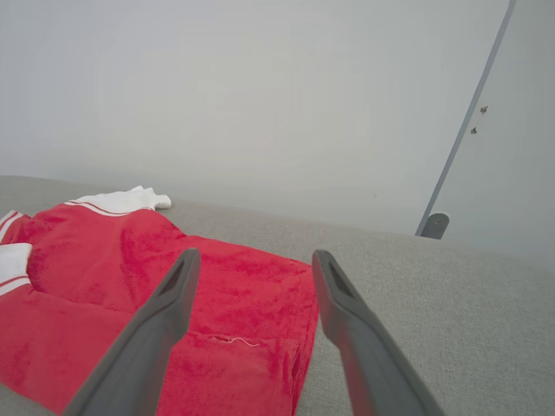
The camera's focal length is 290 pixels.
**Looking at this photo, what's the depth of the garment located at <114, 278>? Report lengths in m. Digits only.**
0.274

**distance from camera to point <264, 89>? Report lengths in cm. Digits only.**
53.0

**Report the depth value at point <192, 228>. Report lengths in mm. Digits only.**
389

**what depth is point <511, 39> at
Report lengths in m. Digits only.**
0.475

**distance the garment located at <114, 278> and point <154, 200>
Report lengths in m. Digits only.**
0.185

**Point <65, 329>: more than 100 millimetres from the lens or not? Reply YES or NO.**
YES

